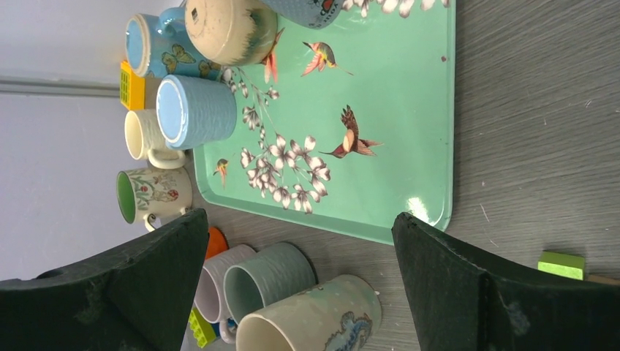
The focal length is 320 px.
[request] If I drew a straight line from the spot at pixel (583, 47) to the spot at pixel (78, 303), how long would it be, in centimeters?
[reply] Looks like 29.6 centimeters.
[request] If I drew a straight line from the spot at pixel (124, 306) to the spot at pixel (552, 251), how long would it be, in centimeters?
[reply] Looks like 28.1 centimeters.
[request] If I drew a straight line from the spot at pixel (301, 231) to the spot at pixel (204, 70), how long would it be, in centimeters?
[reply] Looks like 28.4 centimeters.
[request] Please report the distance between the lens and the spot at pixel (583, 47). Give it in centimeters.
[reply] It's 20.9 centimeters away.
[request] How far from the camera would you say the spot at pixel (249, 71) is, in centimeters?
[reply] Depth: 44.7 centimeters.
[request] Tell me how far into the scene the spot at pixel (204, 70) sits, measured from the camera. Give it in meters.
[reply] I'd estimate 0.480 meters.
